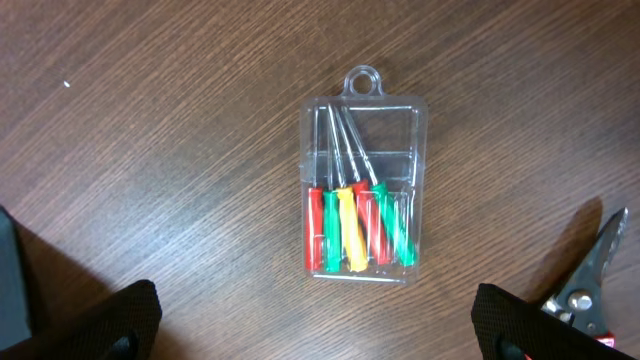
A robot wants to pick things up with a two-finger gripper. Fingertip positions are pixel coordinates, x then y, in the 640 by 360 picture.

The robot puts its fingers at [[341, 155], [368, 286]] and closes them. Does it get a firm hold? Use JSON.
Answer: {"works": true}

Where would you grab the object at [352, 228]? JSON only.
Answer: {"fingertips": [[352, 158], [365, 285]]}

